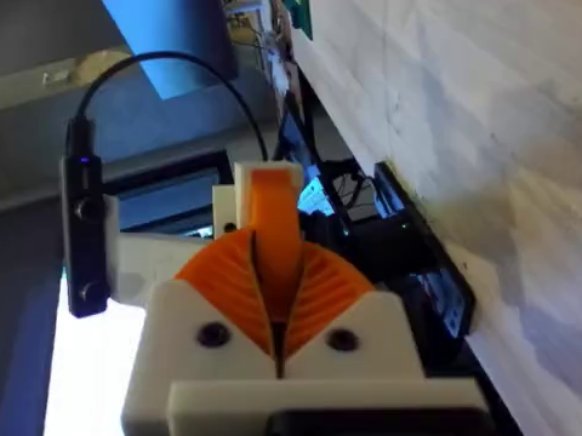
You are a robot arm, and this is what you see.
<question>between point (194, 206) and point (45, 315) which is further from camera</question>
<answer>point (194, 206)</answer>
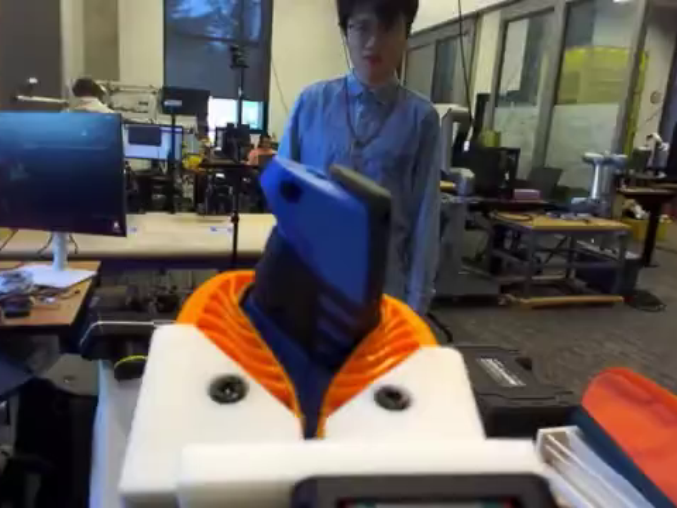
<question>between point (567, 332) and point (602, 67) which is further from camera</question>
<answer>point (602, 67)</answer>
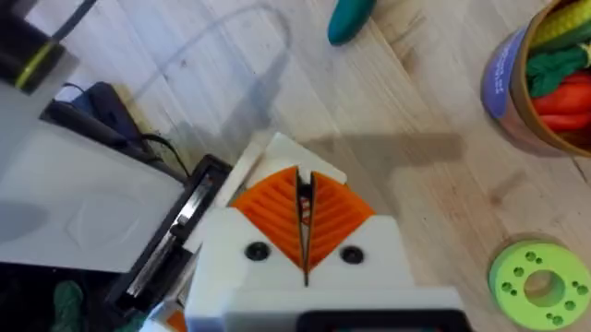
<question>between point (137, 220) and point (113, 92) which is further from camera</question>
<answer>point (113, 92)</answer>
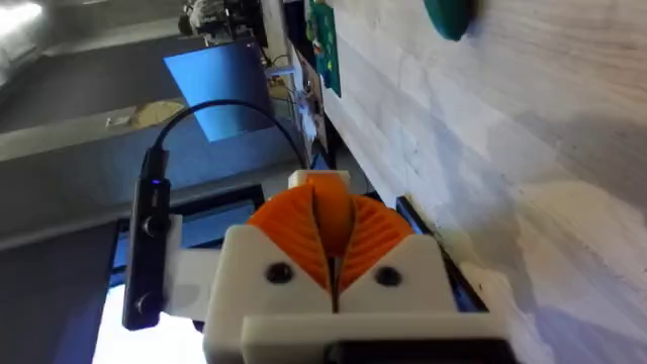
<question>between point (616, 79) and point (568, 117) which is further from camera</question>
<answer>point (568, 117)</answer>
